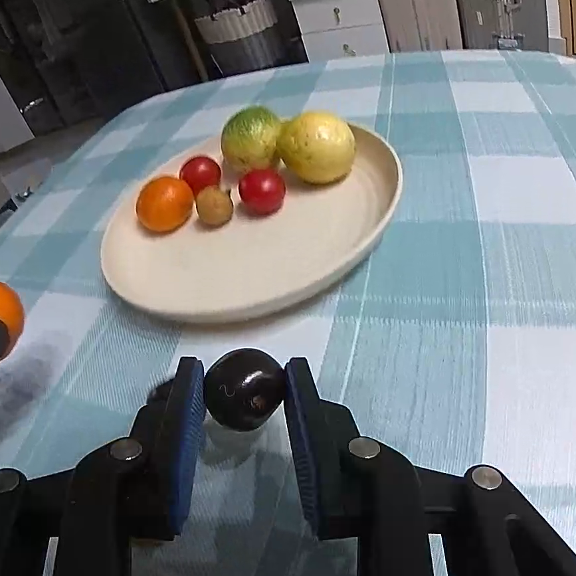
1. gripper aperture needed for the dark plum at (244, 390)? (Unit: meters) Leave out the unit.
0.026
2. Need depth of the dark plum at (244, 390) from the camera. (Unit: meters) Leave out the unit.
0.116
